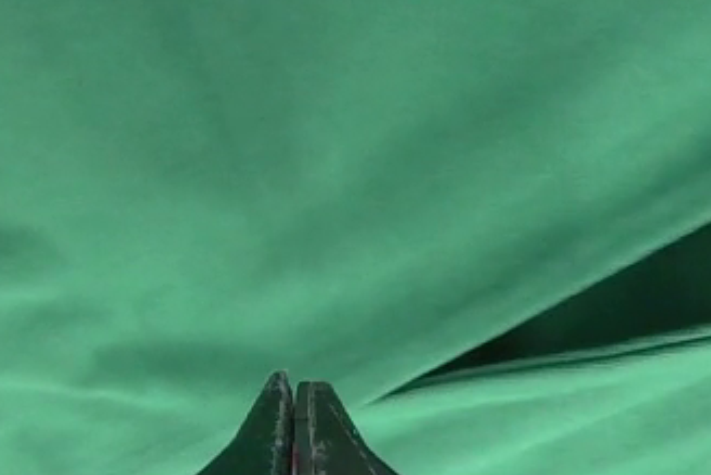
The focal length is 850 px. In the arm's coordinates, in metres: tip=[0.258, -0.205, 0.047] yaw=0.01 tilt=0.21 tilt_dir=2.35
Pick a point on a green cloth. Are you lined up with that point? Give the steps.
Green cloth: at (540, 107)
Spot straight below the gripper: (317, 303)
Offset right in the image ≈ 0.034 m
Offset up in the image ≈ 0.047 m
Image right, in the arm's axes = (cos(yaw), sin(yaw)) = (cos(0.01), sin(0.01)) = (1.000, 0.010)
Image up, in the arm's axes = (-sin(yaw), cos(yaw)) = (-0.010, 1.000)
Move = offset right × image right + offset up × image up = 0.034 × (1.000, 0.010) + 0.047 × (-0.010, 1.000) = (0.034, 0.047) m
Goal = tip + move = (0.258, -0.205) + (0.034, 0.047) = (0.292, -0.158) m
Distance to move = √(0.034² + 0.047²) = 0.058 m
Lined up (within 0.02 m)? 0.058 ≥ 0.02, so no
